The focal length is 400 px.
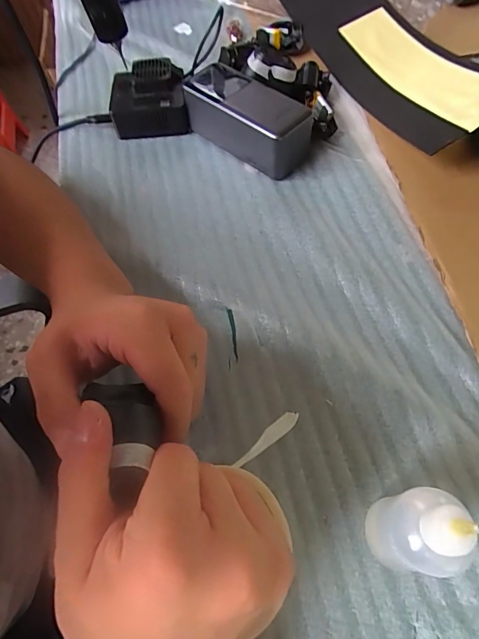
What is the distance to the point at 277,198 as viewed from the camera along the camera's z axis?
37.9 cm

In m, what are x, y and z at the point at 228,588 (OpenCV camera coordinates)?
(-0.004, 0.092, 0.138)

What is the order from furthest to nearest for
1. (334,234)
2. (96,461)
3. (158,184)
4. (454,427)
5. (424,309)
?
(158,184) → (334,234) → (424,309) → (454,427) → (96,461)

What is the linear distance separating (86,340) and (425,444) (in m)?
0.218

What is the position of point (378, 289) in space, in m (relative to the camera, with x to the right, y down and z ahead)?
(0.110, -0.024, 0.320)

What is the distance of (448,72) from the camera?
1.379 ft

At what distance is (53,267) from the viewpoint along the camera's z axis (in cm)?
27.2

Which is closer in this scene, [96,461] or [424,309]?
[96,461]

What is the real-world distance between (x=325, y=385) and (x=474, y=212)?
222mm

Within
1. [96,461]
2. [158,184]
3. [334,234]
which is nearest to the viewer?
[96,461]

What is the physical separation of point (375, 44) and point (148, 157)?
0.301m

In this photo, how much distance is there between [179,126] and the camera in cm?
43.6

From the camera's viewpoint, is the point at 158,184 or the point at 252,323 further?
the point at 158,184

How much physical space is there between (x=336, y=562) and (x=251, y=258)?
228 millimetres

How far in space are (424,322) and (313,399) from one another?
0.103 m

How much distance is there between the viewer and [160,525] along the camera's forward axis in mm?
143

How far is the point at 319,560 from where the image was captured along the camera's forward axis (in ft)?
0.773

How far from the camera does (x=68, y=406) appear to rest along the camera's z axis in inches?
7.27

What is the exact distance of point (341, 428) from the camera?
0.888ft

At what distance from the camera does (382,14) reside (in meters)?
0.491

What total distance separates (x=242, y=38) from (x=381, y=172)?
290 millimetres

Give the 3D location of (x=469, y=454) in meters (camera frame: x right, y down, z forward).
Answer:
(0.146, 0.086, 0.256)

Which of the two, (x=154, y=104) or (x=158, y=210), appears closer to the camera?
(x=158, y=210)
